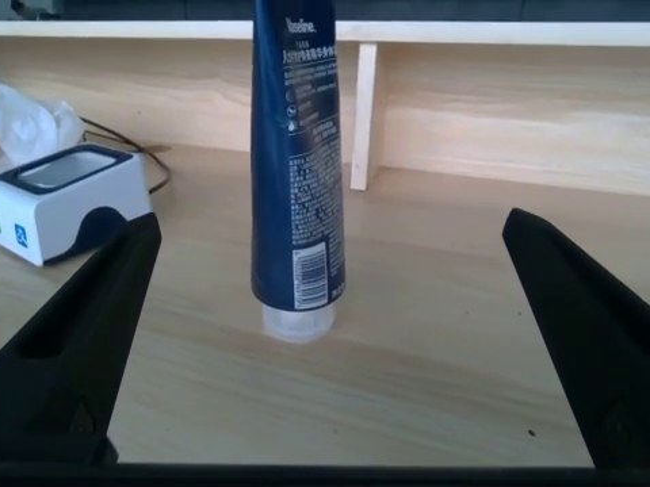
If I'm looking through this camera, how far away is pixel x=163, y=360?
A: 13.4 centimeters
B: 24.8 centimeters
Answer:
B
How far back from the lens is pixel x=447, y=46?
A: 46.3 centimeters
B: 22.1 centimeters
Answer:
A
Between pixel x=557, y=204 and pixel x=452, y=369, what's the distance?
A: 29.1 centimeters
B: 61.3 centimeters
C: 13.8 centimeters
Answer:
A
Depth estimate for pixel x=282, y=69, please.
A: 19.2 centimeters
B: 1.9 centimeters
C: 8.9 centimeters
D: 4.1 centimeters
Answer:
A
